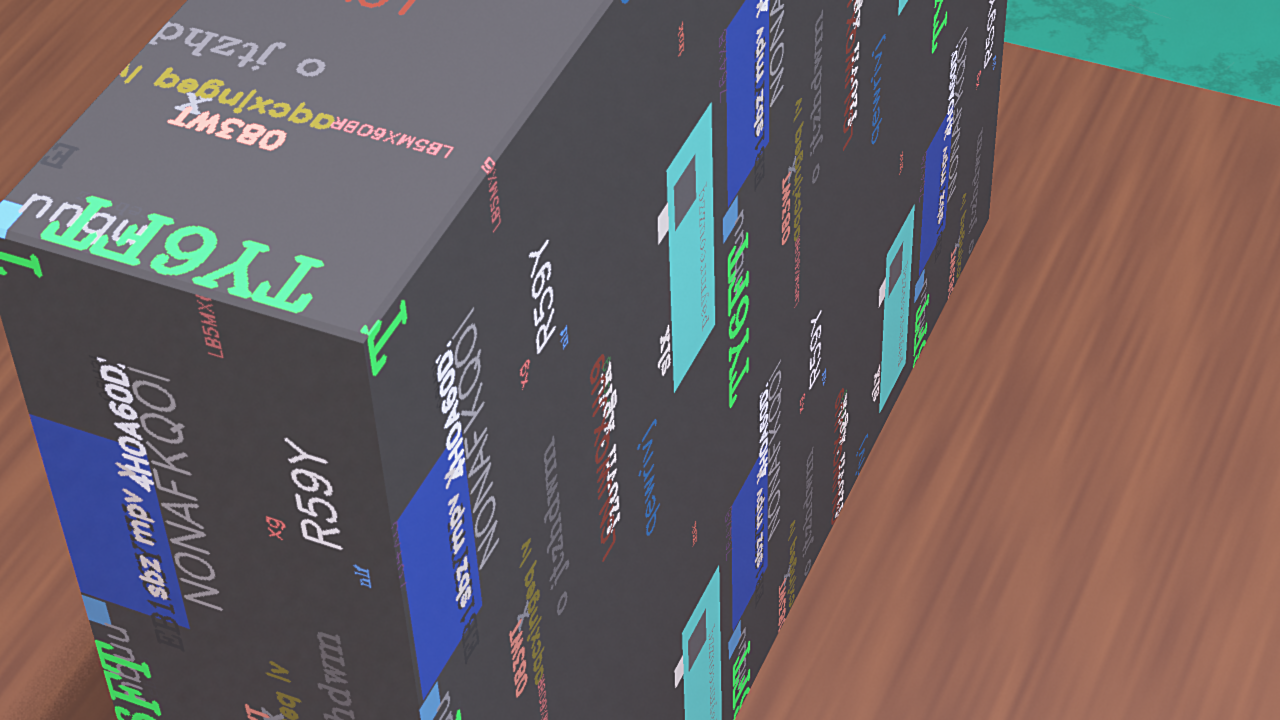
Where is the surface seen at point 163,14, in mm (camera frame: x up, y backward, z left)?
(96, -703, 133)

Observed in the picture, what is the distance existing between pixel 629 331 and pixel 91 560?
0.09 meters

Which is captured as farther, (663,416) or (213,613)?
(663,416)

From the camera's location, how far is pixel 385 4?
347 mm

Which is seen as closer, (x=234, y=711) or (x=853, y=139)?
(x=234, y=711)

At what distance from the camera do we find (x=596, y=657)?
42.0cm

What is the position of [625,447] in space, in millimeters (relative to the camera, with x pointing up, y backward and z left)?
(-14, -405, 2)

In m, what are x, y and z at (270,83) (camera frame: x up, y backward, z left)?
(0.037, -0.335, 0.049)

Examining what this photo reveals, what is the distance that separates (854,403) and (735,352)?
10.2cm

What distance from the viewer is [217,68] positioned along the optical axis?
1.109ft

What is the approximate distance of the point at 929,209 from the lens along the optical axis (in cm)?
56.4

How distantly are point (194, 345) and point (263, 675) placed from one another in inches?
2.61

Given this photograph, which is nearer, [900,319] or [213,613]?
[213,613]

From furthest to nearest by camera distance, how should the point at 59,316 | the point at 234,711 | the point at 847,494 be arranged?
the point at 847,494 > the point at 234,711 > the point at 59,316

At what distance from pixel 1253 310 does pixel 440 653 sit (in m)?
0.31

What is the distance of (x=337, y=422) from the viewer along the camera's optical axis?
0.31m

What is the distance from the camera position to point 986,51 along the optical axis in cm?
57.6

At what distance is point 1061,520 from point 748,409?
119 millimetres

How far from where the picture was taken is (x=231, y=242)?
1.026 ft

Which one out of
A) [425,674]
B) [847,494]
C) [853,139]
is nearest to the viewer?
[425,674]

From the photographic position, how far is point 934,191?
56.4cm

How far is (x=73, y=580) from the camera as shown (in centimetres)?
55.5

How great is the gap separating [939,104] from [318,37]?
0.759 ft
